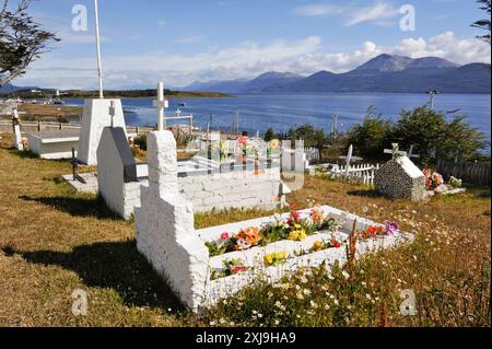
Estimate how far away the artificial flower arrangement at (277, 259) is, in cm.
457.4
